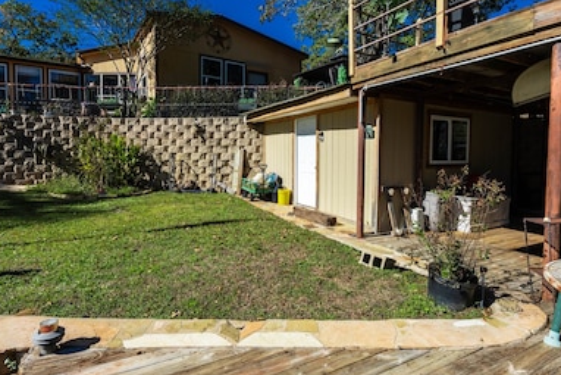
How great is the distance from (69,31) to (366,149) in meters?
15.1

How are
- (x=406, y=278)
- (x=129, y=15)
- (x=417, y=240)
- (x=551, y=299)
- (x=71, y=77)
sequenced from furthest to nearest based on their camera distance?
(x=71, y=77)
(x=129, y=15)
(x=417, y=240)
(x=406, y=278)
(x=551, y=299)

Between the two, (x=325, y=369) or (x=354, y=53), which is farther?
(x=354, y=53)

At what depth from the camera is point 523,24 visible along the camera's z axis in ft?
11.1

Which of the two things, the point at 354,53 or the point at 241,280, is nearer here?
the point at 241,280

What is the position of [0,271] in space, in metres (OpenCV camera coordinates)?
(-3.11, 0.92, 4.27)

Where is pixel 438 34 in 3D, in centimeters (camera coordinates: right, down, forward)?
(176, -171, 413)

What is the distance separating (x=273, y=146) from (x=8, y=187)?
7.28m

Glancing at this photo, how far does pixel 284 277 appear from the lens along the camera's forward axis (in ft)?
13.7

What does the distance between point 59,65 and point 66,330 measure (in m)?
16.8

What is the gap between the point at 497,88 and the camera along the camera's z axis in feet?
20.6

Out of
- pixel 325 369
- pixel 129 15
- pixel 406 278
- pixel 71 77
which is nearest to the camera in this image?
pixel 325 369

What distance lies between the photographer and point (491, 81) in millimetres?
5400

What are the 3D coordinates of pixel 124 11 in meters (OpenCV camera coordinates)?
(-6.00, -6.79, 14.27)

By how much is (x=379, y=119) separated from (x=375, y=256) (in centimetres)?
240

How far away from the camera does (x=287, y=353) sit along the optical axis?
2.61m

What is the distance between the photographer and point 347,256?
16.4 feet

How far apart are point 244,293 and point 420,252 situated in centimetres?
267

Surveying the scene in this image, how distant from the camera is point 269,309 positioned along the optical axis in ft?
11.1

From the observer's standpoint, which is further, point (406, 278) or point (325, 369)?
point (406, 278)

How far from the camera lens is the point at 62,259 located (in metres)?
4.68

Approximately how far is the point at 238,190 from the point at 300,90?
12.1 ft

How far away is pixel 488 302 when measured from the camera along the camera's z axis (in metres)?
3.45
